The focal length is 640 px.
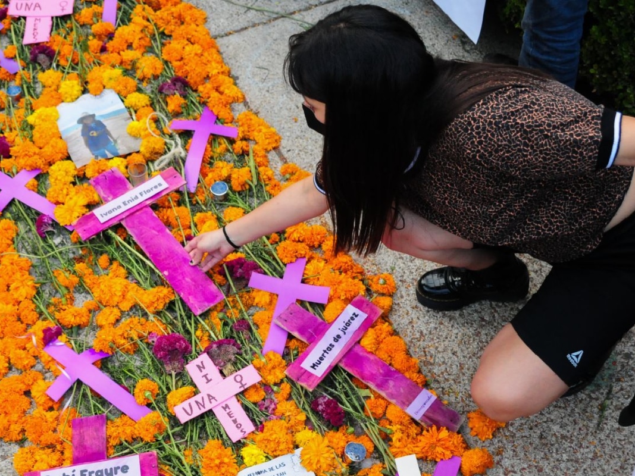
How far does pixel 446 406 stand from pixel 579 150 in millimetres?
993

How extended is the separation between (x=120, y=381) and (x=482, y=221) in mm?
1315

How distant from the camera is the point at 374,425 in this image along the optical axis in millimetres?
2052

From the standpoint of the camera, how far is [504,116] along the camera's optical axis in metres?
1.45

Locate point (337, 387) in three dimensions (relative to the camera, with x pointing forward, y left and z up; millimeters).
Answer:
(2138, -65, -497)

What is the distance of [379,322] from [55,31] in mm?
2189

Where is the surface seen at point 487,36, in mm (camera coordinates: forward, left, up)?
(3239, -851, 1011)

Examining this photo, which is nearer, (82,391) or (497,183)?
(497,183)

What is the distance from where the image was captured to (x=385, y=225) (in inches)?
74.2

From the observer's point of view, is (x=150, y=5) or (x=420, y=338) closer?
(x=420, y=338)

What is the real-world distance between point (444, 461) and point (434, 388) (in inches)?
10.2

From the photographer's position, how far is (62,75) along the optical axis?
295cm

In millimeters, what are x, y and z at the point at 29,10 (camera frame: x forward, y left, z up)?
(3198, 1442, 1140)

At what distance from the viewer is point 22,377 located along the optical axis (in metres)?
2.13

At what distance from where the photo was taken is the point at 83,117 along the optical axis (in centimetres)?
278

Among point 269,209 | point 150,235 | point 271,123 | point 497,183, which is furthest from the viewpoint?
point 271,123

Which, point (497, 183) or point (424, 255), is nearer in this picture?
point (497, 183)

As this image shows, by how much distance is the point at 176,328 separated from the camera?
227 centimetres

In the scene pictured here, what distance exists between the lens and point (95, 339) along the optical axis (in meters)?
2.20

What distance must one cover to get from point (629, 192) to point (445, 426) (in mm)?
888

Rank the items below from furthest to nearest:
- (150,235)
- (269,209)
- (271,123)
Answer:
1. (271,123)
2. (150,235)
3. (269,209)

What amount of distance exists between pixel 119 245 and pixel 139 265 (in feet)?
0.44

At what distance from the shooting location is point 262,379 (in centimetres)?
214
